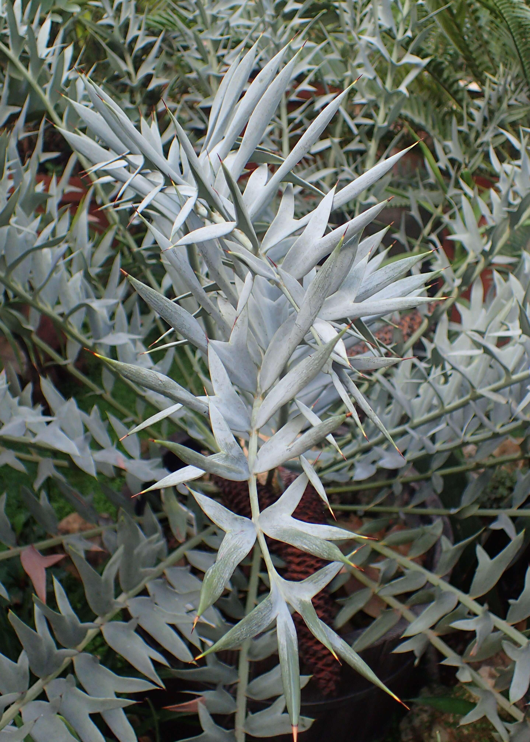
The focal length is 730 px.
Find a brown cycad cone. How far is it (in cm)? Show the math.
Location: (322, 601)
Edge pixels: (295, 474), (324, 694)
Apparent size = √((324 − 295)² + (694 − 474)²) = 222 px
True size ≈ 19.6 cm
Distance = focal length × true size / apparent size = 730 × 19.6 / 222 = 64.5 cm
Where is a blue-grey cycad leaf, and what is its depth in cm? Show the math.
Location: (299, 150)
Edge pixels: (250, 214), (350, 86)
Apparent size = √((350 − 250)² + (214 − 86)²) = 162 px
True size ≈ 9.2 cm
Distance = focal length × true size / apparent size = 730 × 9.2 / 162 = 41.5 cm
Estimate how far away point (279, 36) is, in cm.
87.2
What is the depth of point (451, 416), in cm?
65.4
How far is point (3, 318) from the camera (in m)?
0.648
